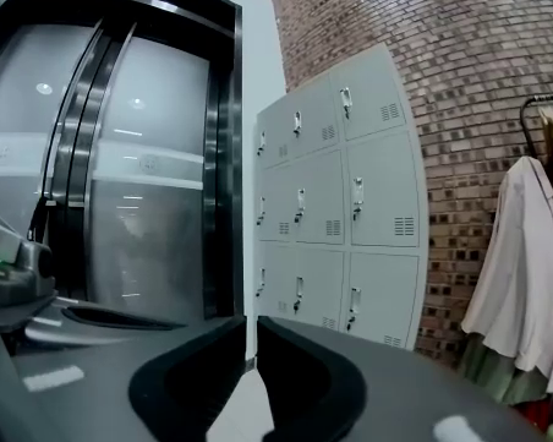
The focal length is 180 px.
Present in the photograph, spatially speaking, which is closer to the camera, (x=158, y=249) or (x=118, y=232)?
(x=118, y=232)

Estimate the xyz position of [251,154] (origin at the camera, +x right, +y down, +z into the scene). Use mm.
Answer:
(-161, -442, 1185)

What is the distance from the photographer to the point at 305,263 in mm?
894

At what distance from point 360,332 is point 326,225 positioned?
477 mm

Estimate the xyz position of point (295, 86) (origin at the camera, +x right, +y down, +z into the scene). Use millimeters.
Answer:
(199, -1228, 1492)

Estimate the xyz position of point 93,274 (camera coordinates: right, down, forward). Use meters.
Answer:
(-0.943, 0.279, 0.668)

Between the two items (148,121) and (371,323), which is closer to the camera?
(371,323)

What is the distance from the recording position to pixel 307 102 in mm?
909

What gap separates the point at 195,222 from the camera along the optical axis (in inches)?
43.71

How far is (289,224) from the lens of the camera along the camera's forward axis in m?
0.98

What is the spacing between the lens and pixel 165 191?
3.231 ft

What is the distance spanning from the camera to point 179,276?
1.01m

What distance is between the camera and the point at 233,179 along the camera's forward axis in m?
1.08

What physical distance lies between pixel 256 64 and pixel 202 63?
44.6cm

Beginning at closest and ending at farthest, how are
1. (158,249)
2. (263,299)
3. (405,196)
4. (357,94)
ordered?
(405,196), (357,94), (158,249), (263,299)

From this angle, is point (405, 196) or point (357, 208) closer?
point (405, 196)

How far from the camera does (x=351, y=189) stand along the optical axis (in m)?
0.75

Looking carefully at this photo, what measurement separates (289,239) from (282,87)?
1409 millimetres

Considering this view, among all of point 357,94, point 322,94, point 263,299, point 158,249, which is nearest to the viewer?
point 357,94

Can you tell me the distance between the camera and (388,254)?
24.92 inches

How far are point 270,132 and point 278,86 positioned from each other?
741mm

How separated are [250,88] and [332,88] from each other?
0.71m

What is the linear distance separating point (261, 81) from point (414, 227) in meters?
1.49
